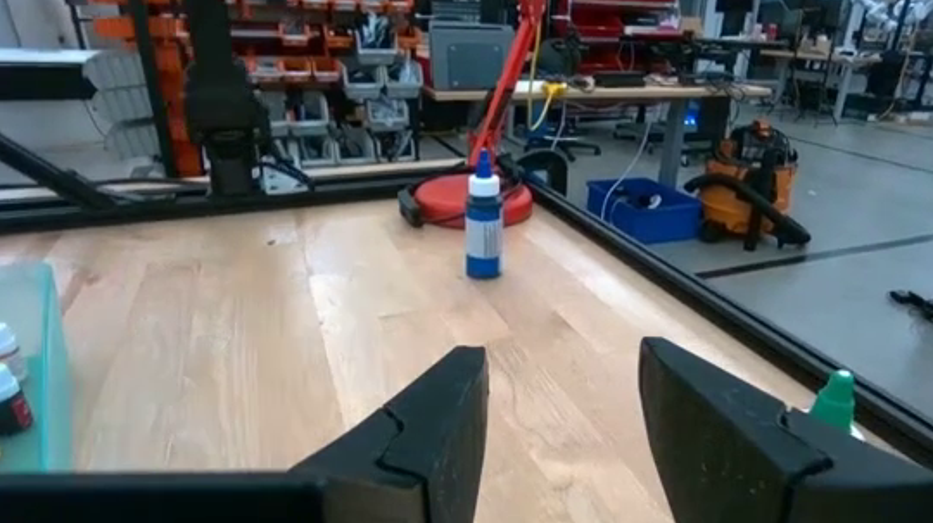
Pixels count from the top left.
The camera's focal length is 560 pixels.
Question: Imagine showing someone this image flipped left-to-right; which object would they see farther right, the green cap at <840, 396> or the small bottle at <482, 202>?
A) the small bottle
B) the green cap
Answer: A) the small bottle

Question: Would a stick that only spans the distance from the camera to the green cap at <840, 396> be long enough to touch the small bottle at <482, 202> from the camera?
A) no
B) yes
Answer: A) no

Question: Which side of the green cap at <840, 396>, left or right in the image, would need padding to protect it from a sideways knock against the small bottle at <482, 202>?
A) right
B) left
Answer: B) left

